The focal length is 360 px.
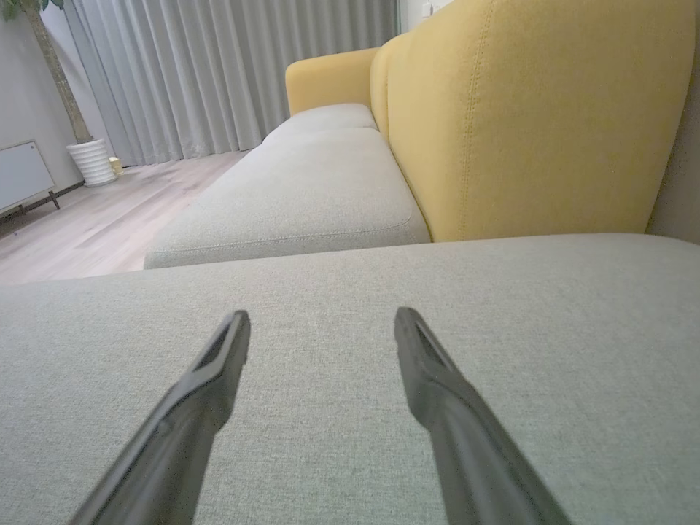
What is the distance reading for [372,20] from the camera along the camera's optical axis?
11.004 feet

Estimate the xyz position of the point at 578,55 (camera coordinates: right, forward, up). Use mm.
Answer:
(280, 475, 254)

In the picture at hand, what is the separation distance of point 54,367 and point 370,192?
604 mm

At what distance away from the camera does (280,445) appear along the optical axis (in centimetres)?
21.5

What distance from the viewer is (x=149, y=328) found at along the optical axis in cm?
33.6

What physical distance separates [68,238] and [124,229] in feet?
1.090

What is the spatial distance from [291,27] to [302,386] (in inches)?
151.58

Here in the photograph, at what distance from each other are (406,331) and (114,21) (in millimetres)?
4514

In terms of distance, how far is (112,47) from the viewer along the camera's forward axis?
11.071ft

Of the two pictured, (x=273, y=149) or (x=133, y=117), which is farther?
(x=133, y=117)

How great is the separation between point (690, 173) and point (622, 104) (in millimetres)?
139

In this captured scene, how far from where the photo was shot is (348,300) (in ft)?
1.146

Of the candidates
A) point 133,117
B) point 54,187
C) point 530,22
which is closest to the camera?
point 530,22

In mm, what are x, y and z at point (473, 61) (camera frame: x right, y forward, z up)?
(162, 507, 265)

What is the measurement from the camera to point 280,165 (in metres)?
0.993

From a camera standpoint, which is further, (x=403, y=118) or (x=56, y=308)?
(x=403, y=118)

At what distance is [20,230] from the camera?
85.23 inches

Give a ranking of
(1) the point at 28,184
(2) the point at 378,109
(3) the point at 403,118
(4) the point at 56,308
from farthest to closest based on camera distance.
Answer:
(1) the point at 28,184
(2) the point at 378,109
(3) the point at 403,118
(4) the point at 56,308

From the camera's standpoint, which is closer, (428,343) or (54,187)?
(428,343)

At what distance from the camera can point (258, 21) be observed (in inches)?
130.93

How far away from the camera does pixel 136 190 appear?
271.2 centimetres

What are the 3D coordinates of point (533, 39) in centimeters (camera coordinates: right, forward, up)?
(22.3, 47.2, 27.2)

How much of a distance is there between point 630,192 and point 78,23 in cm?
460.3
